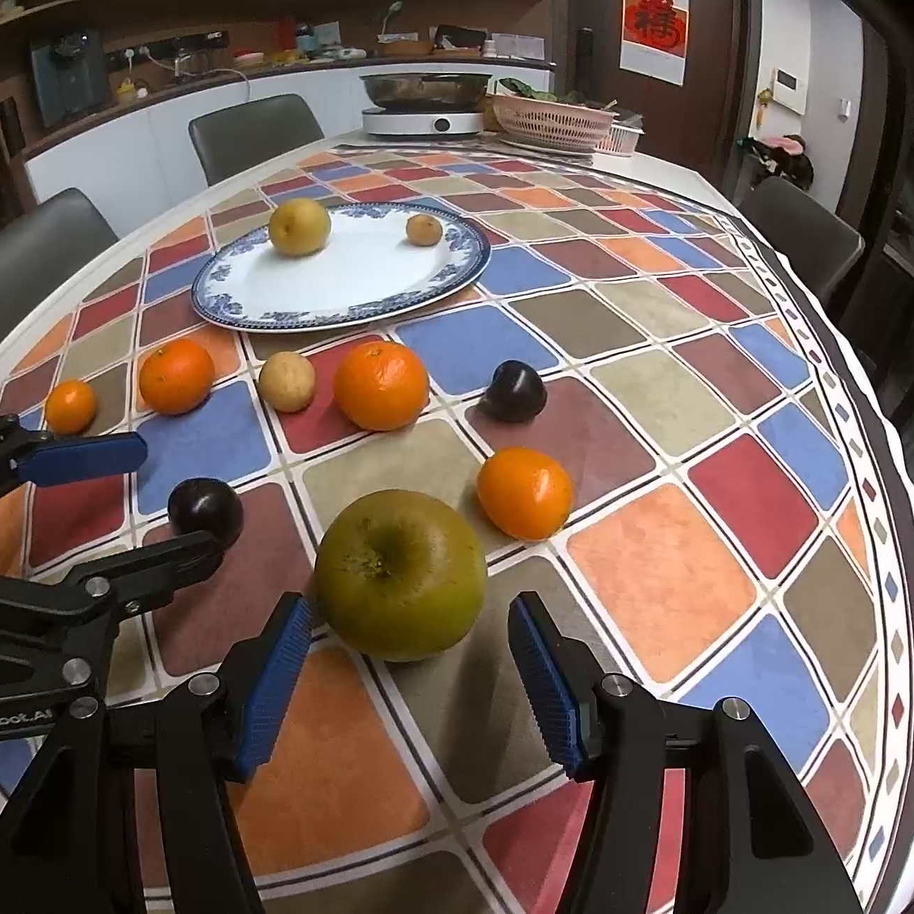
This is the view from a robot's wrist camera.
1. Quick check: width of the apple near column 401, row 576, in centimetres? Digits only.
4.5
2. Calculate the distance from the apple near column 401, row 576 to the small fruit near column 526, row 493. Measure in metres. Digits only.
0.056
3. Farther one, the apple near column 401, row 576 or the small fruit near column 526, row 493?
small fruit
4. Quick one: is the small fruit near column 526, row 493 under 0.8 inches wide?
no
